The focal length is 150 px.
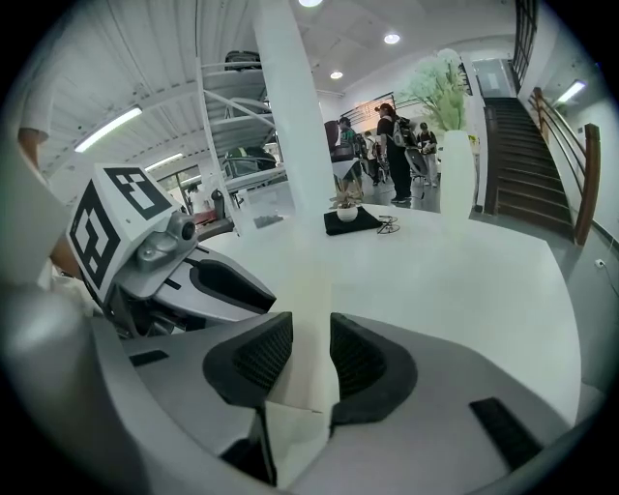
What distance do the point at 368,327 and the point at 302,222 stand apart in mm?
489

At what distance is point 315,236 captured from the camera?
15.49 inches

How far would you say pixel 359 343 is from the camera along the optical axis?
6.6 cm

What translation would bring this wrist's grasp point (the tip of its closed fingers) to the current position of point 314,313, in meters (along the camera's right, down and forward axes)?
(0.011, 0.035, 0.065)

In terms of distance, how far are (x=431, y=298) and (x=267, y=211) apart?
117.3 centimetres

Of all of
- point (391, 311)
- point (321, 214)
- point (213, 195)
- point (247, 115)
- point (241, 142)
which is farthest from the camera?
point (213, 195)

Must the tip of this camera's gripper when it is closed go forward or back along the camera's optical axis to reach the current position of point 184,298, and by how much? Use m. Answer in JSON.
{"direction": "back", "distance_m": 0.027}

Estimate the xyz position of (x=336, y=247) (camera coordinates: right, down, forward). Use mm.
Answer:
(53, 10, 311)

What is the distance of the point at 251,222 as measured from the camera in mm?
1140

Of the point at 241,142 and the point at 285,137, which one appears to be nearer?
the point at 285,137

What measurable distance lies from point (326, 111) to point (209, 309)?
7293 mm

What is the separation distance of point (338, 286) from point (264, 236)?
0.388m

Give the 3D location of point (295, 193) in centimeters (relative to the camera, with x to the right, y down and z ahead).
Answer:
(-11.2, -35.0, 100.5)

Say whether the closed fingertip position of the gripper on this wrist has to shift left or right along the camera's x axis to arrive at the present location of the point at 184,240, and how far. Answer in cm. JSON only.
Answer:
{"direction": "left", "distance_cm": 10.9}

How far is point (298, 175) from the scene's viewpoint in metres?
0.881

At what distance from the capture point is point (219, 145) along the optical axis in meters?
1.094

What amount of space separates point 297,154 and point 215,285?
915mm

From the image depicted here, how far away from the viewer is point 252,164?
0.950m

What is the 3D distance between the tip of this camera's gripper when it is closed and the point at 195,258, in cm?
11.2

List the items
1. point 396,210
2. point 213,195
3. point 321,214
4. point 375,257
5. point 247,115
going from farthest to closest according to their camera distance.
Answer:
point 213,195
point 247,115
point 321,214
point 396,210
point 375,257

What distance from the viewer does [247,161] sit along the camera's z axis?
923 mm

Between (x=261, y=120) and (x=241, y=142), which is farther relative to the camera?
(x=241, y=142)

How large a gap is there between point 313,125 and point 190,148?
5.350 m

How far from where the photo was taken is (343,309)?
0.167 metres

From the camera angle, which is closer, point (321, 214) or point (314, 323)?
point (314, 323)

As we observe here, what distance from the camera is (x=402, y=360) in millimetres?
43

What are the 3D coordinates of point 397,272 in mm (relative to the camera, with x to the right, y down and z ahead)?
(129, 44, 200)
